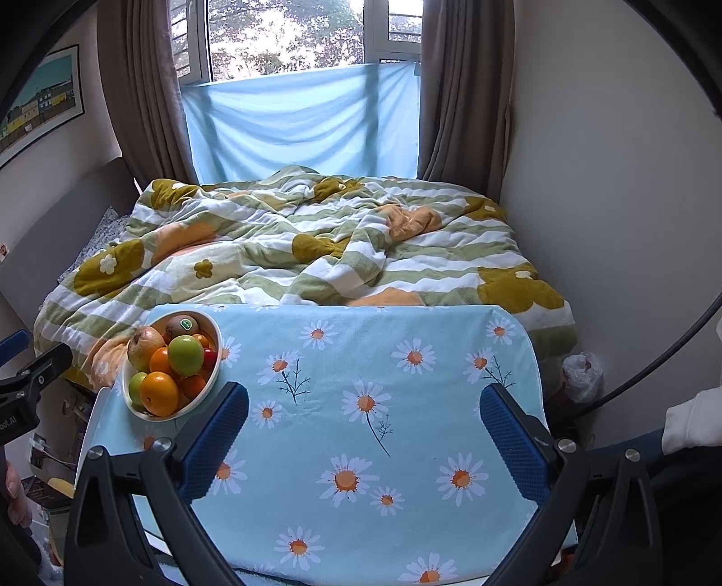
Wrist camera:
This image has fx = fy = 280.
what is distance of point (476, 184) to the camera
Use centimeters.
The depth is 130.8 centimeters.
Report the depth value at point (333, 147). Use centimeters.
It's roughly 134.2 centimeters from the lens.
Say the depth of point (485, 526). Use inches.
Approximately 8.7 inches.
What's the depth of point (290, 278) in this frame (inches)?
Around 30.8 inches.
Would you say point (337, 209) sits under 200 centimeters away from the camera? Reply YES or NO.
YES
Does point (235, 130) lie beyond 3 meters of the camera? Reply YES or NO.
NO
